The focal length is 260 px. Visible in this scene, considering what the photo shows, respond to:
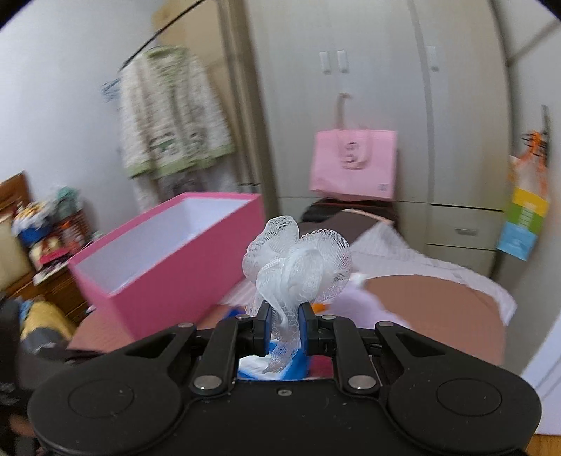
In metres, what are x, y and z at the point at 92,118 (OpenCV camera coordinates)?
(-1.194, -0.814, 1.150)

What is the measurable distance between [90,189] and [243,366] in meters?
1.629

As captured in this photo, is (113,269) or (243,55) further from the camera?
(243,55)

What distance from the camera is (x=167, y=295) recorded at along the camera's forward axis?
28.6 centimetres

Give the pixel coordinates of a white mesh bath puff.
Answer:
(298, 267)

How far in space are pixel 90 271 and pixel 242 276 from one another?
267 millimetres

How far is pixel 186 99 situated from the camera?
1.056m

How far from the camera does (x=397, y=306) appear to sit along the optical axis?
308 millimetres

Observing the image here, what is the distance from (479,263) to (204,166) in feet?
4.545

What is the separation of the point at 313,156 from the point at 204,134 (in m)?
0.561

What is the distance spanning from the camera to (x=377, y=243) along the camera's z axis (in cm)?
50.2

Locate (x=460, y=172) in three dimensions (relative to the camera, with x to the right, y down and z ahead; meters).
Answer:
(0.682, -0.298, 0.815)

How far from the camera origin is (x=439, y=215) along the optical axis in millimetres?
939

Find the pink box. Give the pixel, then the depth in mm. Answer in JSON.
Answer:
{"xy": [182, 260], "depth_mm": 303}

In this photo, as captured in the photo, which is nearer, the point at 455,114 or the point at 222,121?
the point at 455,114

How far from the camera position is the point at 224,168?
1.350 meters

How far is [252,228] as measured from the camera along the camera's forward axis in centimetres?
42.0

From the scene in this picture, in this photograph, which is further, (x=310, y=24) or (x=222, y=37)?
(x=222, y=37)

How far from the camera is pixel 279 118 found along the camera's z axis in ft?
3.413
